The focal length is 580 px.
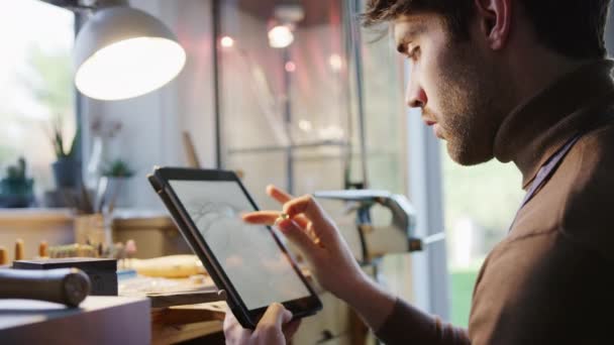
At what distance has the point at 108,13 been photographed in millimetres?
1031

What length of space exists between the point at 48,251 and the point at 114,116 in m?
0.98

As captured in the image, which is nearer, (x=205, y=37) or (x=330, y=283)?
(x=330, y=283)

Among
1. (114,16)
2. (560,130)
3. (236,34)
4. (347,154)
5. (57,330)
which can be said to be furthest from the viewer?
(236,34)

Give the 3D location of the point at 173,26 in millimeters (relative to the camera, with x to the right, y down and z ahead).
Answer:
(-503, -548, 2164)

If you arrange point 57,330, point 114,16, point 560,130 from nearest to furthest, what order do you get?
point 57,330 → point 560,130 → point 114,16

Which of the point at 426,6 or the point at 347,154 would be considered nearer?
the point at 426,6

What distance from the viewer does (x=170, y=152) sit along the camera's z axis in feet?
6.85

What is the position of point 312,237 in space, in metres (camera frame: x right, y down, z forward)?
(0.01, 0.12, 1.08)

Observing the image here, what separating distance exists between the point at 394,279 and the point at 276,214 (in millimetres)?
1645

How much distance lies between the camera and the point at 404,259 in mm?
2537

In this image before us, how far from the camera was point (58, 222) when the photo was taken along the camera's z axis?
5.02ft

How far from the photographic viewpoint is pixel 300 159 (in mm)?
3084

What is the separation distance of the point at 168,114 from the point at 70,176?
0.53 meters

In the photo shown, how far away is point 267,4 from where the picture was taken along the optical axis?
3.00m

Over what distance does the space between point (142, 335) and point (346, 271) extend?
0.57 m

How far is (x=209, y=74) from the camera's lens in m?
2.38

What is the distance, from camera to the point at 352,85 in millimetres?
2475

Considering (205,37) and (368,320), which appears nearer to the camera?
(368,320)

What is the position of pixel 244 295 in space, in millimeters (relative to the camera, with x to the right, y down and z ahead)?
(-91, 180, 846)

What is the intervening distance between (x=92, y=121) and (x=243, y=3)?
4.13ft

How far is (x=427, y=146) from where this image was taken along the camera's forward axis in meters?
2.67

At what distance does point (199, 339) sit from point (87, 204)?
23.4 inches
